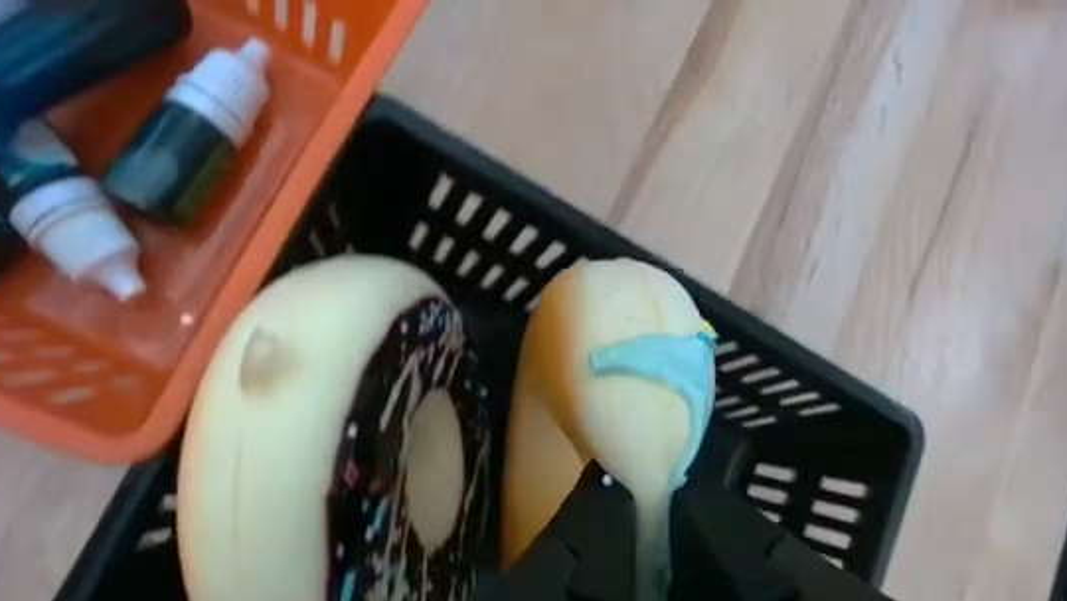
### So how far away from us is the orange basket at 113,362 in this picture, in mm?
144 millimeters

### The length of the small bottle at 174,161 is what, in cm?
4.9 centimeters

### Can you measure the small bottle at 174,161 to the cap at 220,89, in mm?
19 millimeters

